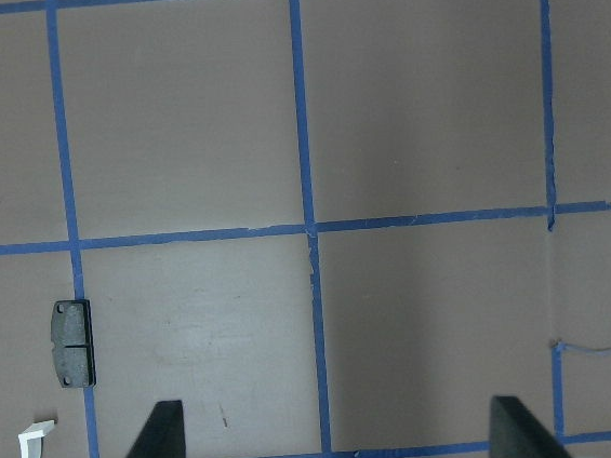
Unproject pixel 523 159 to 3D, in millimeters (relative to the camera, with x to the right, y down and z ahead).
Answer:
(218, -70, 505)

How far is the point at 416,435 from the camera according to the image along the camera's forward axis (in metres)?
0.522

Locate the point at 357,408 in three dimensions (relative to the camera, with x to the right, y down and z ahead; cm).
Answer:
(5.4, 18.6, 51.9)

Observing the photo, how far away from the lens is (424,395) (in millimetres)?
519

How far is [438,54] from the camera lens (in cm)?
49.8

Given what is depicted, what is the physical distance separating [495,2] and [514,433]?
0.476m

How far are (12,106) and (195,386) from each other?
337mm

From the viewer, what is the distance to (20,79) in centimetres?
49.3

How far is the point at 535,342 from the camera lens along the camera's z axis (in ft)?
1.697

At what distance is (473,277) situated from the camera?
1.680 ft

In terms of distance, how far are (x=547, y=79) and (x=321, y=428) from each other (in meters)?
0.419

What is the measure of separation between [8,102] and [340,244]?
36.2 cm

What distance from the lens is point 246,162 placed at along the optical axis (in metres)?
0.502

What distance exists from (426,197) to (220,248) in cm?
21.5

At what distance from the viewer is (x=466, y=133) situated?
1.650 ft

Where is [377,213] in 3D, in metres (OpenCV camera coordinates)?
(0.073, -0.016, 0.507)

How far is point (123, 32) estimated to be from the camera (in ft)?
1.612

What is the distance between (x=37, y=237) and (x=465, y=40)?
0.471 m
